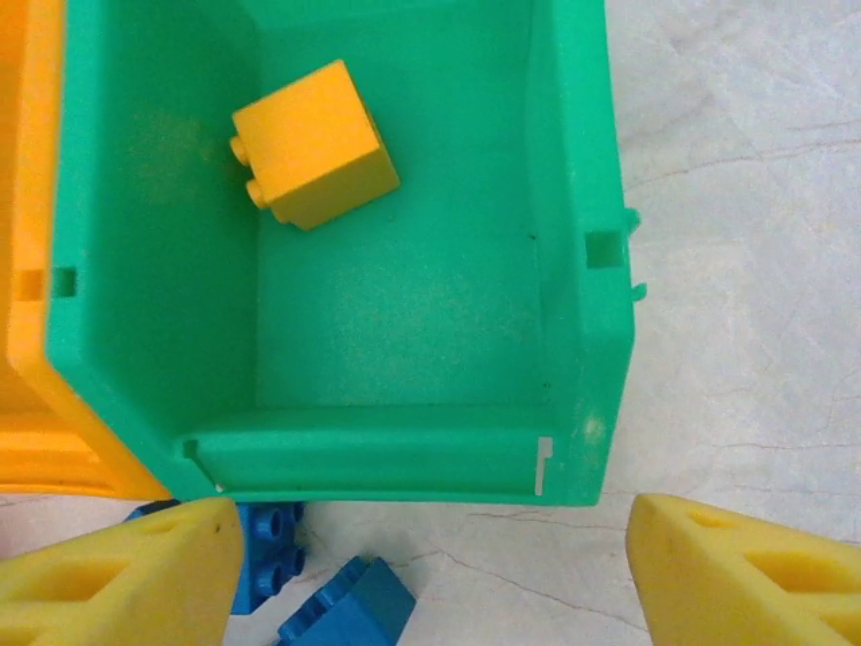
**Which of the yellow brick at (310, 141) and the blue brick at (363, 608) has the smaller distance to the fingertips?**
The blue brick sits closer.

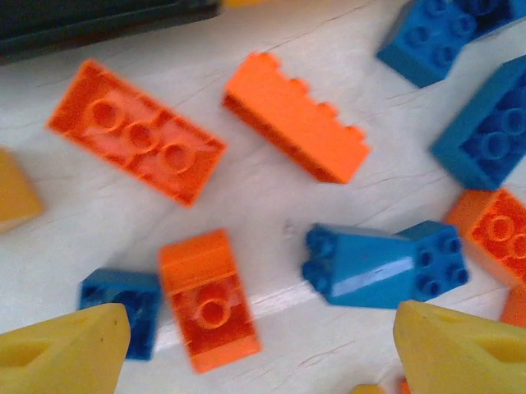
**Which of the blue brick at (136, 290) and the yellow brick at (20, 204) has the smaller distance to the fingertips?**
The blue brick sits closer.

